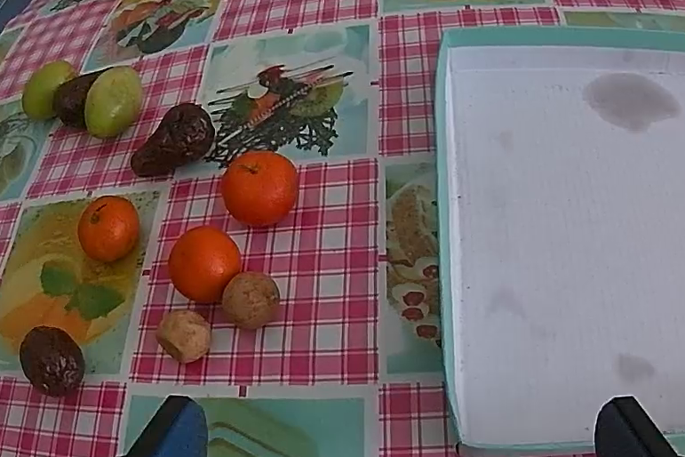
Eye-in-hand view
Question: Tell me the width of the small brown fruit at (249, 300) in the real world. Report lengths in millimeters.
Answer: Approximately 25 millimeters.

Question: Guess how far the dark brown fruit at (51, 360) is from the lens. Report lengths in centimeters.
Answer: Approximately 22.1 centimeters.

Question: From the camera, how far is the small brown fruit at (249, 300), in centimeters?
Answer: Approximately 23.2 centimeters.

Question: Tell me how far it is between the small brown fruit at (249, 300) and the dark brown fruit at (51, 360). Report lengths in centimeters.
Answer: Approximately 10.6 centimeters.

